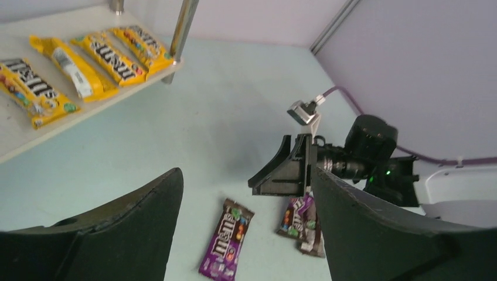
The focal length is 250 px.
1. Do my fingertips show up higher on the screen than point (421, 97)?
No.
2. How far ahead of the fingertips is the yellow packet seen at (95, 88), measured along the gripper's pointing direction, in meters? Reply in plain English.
Looks like 0.227 meters.
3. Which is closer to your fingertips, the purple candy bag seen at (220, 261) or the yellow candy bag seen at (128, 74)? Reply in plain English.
Go with the purple candy bag.
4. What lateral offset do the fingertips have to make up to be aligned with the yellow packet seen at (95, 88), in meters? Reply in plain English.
I'd say 0.234 meters left.
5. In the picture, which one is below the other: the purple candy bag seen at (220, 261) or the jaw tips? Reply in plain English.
In the picture, the purple candy bag seen at (220, 261) is below the jaw tips.
